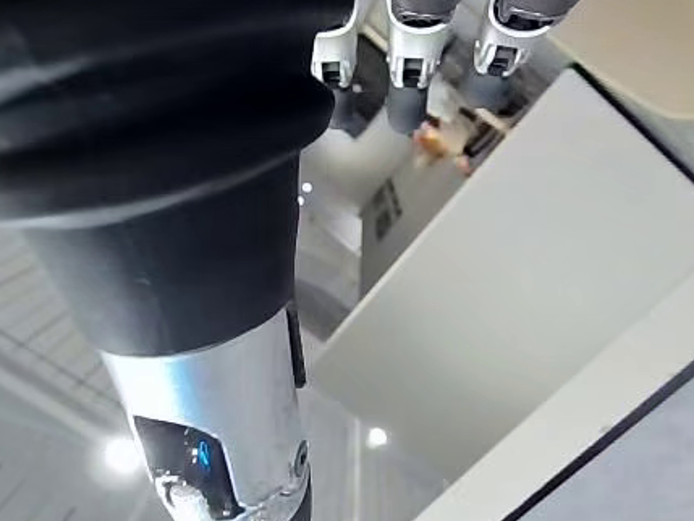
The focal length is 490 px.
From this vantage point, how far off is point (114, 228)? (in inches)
2.1 inches
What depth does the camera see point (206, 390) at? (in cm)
6.7 centimetres
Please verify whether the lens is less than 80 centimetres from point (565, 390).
Yes
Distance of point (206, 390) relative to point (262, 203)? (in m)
0.027 metres
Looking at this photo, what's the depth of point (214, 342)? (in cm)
6.5 centimetres
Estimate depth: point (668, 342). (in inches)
18.6 inches
